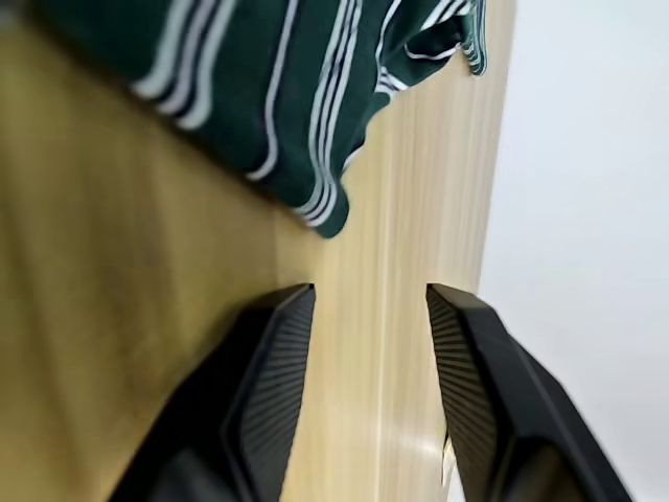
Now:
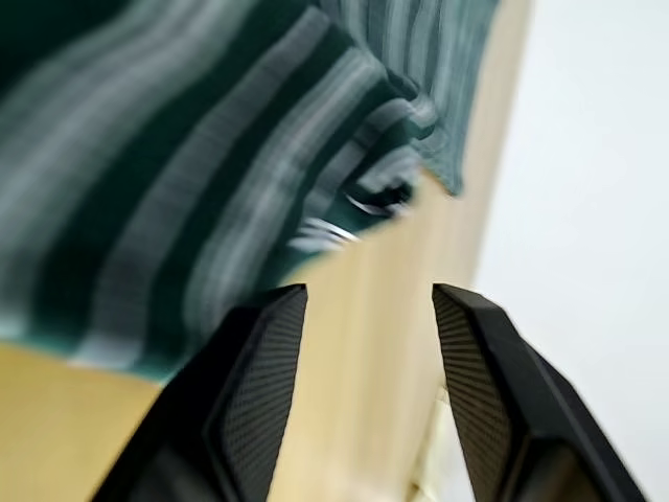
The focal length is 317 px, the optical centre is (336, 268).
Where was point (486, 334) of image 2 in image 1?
on the gripper
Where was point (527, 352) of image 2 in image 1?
on the gripper
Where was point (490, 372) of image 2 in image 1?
on the gripper
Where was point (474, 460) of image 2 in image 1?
on the gripper
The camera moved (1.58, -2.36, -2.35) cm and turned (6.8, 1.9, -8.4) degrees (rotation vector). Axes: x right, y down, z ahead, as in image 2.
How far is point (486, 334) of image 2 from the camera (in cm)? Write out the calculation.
In image 1: it moves with the camera, so can't triangulate
Depth by eye ~ 6.7 cm
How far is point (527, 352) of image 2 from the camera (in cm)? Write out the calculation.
In image 1: it moves with the camera, so can't triangulate
Depth by eye ~ 6.4 cm
